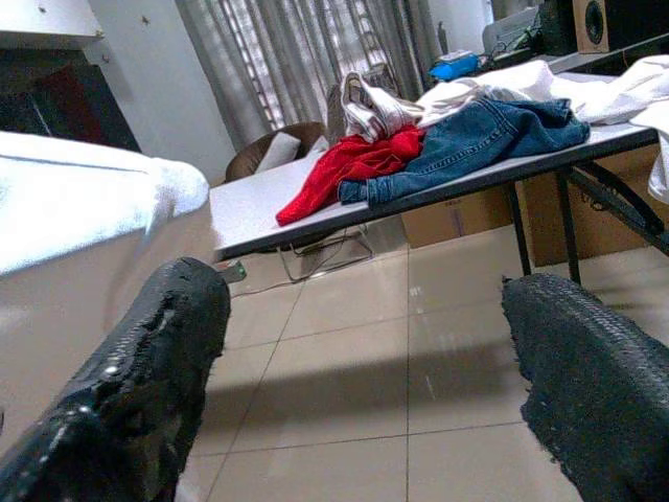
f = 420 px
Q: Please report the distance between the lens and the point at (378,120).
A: 24.8 inches
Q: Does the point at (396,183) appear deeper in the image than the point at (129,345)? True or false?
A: true
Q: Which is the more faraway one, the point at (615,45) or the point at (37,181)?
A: the point at (615,45)
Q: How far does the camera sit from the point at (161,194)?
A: 7.9 inches
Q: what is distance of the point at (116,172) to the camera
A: 7.7 inches
